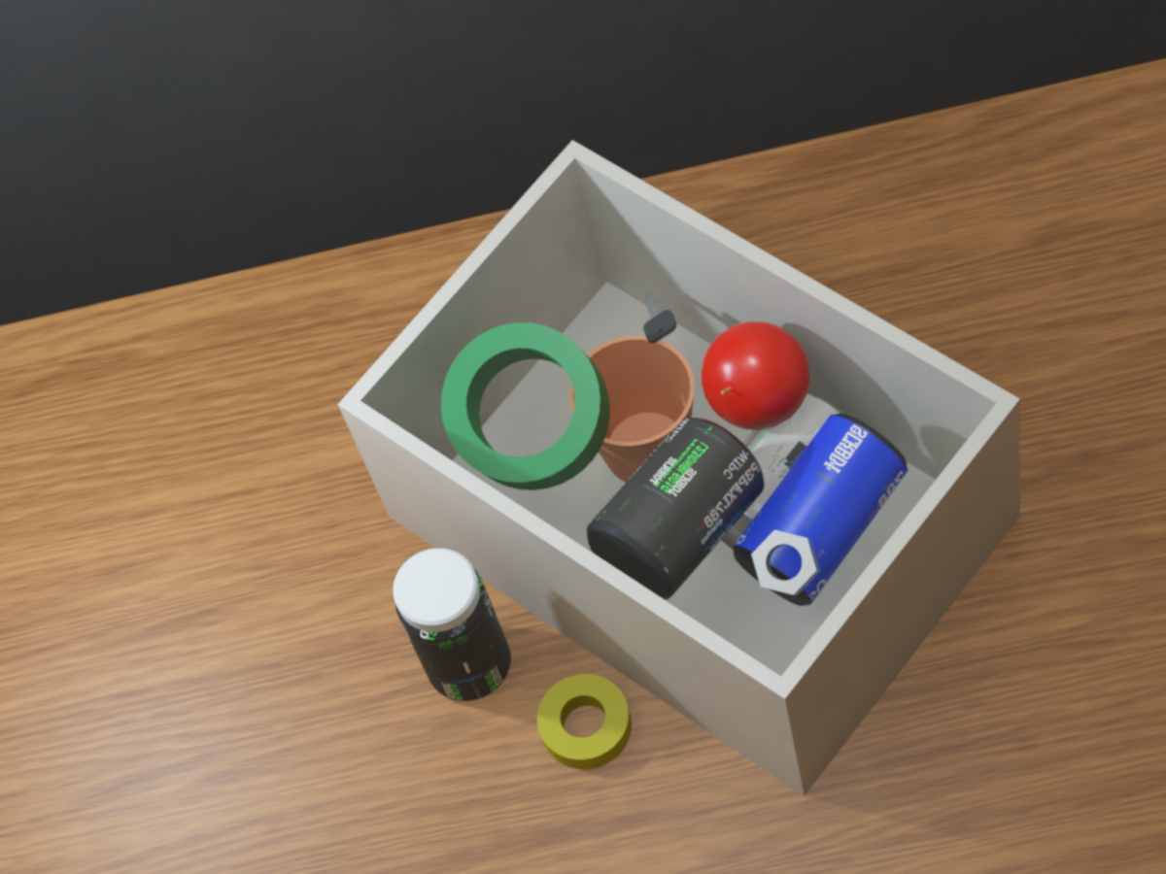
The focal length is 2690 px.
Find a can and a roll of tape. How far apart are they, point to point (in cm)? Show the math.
Can: at (825, 501), depth ≈ 181.0 cm
Roll of tape: at (577, 697), depth ≈ 188.0 cm
Gap across the image ≈ 21.7 cm
Depth gap = 188.0 - 181.0 = 7.0 cm
Total distance = √(gap across the image² + depth gap²) = √(21.7² + 7.0²) = 22.8 cm
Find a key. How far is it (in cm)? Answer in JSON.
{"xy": [658, 321], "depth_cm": 192.8}
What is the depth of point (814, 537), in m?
1.806
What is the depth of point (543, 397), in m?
2.016
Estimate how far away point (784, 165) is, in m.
2.088
